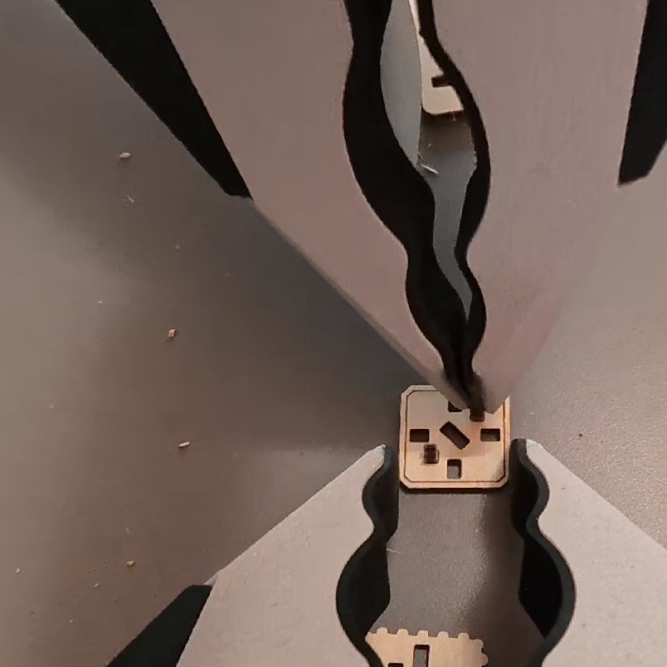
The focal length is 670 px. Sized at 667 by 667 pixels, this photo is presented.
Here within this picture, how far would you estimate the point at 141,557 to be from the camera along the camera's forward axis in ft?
0.506

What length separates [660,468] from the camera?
0.139 m

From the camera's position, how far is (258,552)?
9.8 cm

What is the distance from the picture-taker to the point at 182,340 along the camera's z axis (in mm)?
182

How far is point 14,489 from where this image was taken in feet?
0.557

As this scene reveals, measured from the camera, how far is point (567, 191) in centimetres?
9.9

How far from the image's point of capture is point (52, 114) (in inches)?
9.02
